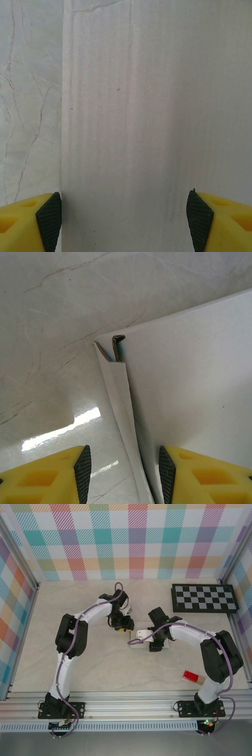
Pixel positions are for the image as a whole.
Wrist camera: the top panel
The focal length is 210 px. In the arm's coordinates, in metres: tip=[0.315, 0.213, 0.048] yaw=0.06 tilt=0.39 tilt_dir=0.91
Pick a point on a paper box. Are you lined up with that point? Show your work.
Paper box: at (129, 132)
Where the gripper would land: (112, 179)
Gap right in the picture ≈ 0.011 m
Gap up in the picture ≈ 0.026 m
Picture right, in the arm's axes = (cos(yaw), sin(yaw)) = (cos(0.06), sin(0.06)) = (0.998, 0.060)
Picture up, in the arm's axes = (-sin(yaw), cos(yaw)) = (-0.060, 0.998)
Move = gap right * picture right + gap up * picture up = 0.011 * (0.998, 0.060) + 0.026 * (-0.060, 0.998) = (0.009, 0.027) m
New position = tip + move = (0.315, 0.213) + (0.009, 0.027) = (0.324, 0.240) m
Distance to move = sqrt(0.009^2 + 0.027^2) = 0.028 m
Lined up (within 0.02 m)? 0.028 >= 0.02, so no
